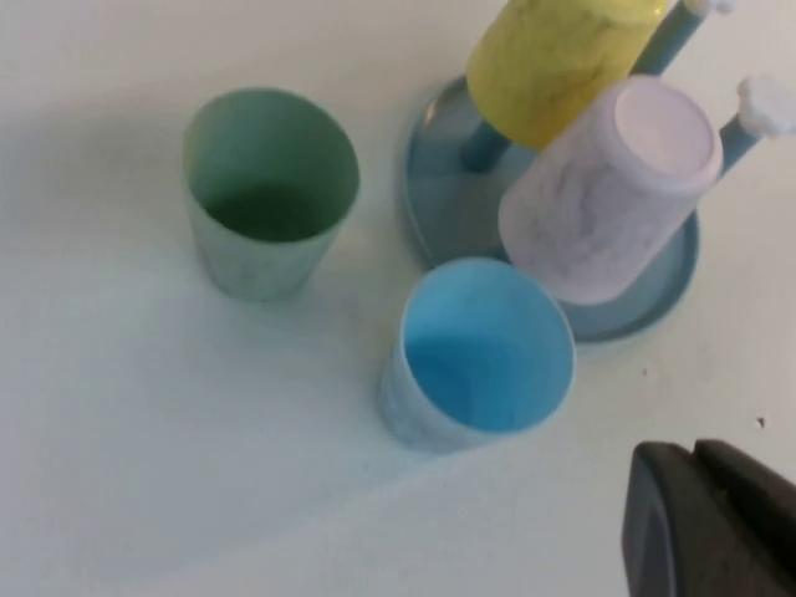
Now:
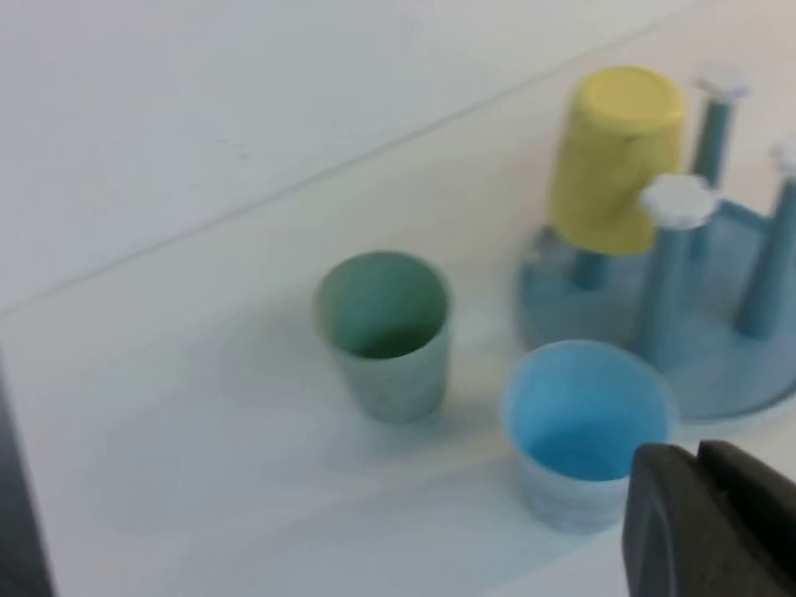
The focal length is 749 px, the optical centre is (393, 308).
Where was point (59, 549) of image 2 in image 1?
out of view
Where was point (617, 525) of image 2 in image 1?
[471, 454]
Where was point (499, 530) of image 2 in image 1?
[354, 446]
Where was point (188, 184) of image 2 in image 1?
out of view
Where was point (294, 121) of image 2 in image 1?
out of view
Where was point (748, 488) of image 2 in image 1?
on the gripper
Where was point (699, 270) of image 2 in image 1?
hidden
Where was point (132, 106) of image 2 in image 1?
out of view
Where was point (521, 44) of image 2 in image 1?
out of view
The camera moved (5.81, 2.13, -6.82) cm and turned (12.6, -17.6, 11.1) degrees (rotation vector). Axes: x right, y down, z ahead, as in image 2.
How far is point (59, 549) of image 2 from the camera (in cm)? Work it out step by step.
Match in image 1: out of view, so can't triangulate
Estimated depth ≈ 44.4 cm
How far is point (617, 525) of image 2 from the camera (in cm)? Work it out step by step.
Match in image 1: (471, 454)
Lens distortion: small
With the camera's turn undone = (471, 454) rotated by (-12.6, 17.6, -11.1) degrees = (785, 613)
Shift in x = 785 - 617 = 168 px
Pixels from centre = 785 - 393 = 392 px
Depth = (focal length × move right - pixels from centre × move ahead) / shift = (749 × 5.81 - 392 × (-6.82)) / 168 = (4351.69 - (-2673.44)) / 168 = 7025.13 / 168 = 41.8 cm
